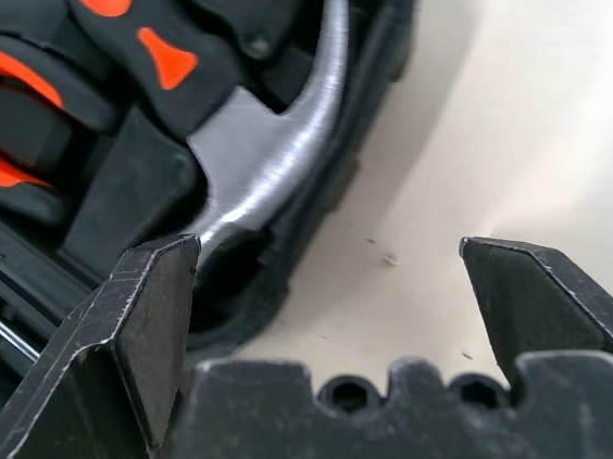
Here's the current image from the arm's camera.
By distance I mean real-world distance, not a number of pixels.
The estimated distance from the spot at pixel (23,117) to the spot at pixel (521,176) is 159 mm.
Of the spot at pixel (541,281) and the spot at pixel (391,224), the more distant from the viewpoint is the spot at pixel (391,224).
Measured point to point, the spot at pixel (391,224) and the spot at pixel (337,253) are 18 mm apart.
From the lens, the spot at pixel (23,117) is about 144 mm away.
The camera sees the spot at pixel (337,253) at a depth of 130 mm.
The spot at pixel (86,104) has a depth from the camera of 133 mm.
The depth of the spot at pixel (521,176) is 120 mm.
